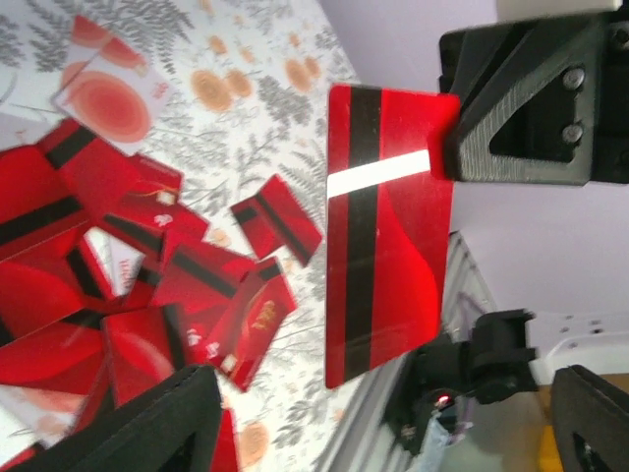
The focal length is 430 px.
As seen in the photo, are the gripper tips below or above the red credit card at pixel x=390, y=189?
Below.
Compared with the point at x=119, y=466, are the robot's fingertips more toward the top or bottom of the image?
Top.
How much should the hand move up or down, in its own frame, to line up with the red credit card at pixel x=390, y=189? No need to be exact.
Up 3 cm.
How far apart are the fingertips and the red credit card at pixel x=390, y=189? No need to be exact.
6 cm.
